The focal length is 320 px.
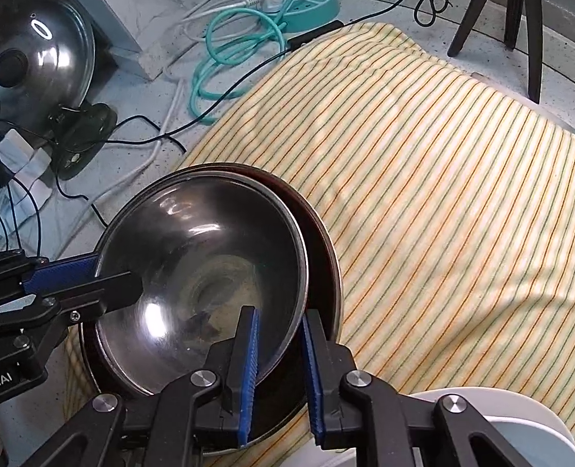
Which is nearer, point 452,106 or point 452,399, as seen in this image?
point 452,399

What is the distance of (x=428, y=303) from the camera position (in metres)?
0.171

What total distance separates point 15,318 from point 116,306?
2.10 inches

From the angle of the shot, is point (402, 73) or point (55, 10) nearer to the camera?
point (402, 73)

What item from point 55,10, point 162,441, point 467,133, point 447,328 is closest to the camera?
point 162,441

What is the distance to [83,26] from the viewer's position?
370 mm

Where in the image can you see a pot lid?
[14, 65]

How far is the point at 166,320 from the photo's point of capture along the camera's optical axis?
0.536 ft

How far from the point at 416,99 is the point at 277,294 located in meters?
0.200

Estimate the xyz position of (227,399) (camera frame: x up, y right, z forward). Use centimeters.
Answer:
(-4.2, -1.5, 7.2)

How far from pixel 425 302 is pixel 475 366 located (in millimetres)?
51

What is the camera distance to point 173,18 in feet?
1.237

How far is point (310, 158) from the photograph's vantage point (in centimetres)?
23.3

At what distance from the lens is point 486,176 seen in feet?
0.625

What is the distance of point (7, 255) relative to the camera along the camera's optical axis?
13.3 centimetres

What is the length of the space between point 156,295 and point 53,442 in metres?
0.123

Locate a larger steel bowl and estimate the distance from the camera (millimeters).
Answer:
(329, 261), 126 millimeters

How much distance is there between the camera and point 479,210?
182 millimetres

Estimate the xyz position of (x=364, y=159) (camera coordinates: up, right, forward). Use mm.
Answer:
(54, 55, 221)
